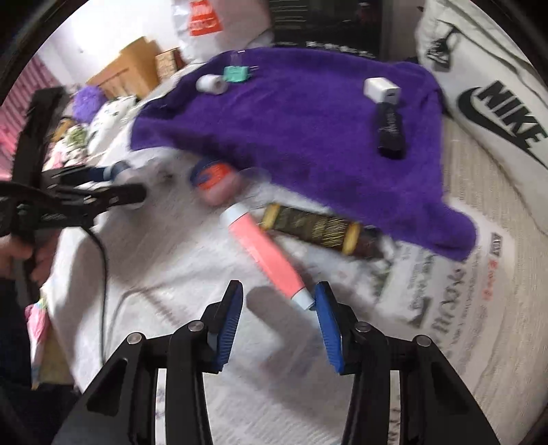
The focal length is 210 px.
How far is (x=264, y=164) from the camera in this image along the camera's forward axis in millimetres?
146

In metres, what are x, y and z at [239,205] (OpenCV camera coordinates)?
(-0.028, -0.020, 0.151)

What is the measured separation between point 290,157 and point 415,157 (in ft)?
0.361

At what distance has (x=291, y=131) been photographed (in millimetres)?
182

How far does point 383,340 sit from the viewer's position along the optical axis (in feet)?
0.216

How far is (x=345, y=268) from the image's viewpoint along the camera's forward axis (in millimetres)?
130

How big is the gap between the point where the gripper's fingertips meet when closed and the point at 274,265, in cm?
1.7

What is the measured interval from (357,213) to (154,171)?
0.603 ft

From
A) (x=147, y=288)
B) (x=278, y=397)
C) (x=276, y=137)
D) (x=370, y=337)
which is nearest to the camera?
(x=370, y=337)

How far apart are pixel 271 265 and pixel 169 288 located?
3.20 inches

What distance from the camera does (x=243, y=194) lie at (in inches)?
6.52

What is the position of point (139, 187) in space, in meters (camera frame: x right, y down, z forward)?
(-0.130, -0.043, 0.163)

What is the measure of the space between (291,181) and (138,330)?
0.538ft

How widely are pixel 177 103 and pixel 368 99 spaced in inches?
9.85

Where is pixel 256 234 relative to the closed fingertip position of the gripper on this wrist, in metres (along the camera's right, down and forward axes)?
(-0.016, -0.035, 0.009)

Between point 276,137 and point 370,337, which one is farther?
point 276,137

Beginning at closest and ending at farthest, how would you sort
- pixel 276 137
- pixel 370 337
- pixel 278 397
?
1. pixel 370 337
2. pixel 278 397
3. pixel 276 137

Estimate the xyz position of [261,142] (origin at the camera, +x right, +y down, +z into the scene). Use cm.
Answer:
(-1.1, -6.2, 13.5)

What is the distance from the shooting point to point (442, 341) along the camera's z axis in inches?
3.72

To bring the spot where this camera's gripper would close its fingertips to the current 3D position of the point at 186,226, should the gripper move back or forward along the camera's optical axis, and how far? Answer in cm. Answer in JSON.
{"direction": "forward", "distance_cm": 3.3}

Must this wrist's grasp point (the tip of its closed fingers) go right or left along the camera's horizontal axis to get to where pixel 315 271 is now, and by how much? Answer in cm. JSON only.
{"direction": "right", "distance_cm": 2.3}

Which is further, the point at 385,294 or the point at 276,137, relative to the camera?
the point at 276,137

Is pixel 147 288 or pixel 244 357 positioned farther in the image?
pixel 147 288

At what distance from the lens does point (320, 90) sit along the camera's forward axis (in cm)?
20.8

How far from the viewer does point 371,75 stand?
19.2 cm

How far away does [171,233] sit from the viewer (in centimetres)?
16.1

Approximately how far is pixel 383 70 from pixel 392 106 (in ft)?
0.231
